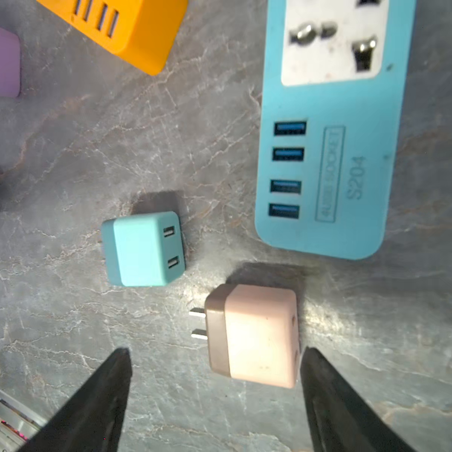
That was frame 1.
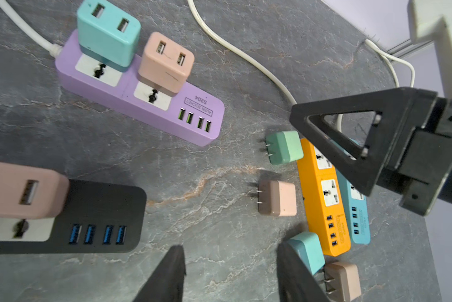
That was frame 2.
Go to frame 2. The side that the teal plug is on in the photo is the left.
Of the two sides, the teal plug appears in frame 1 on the left.
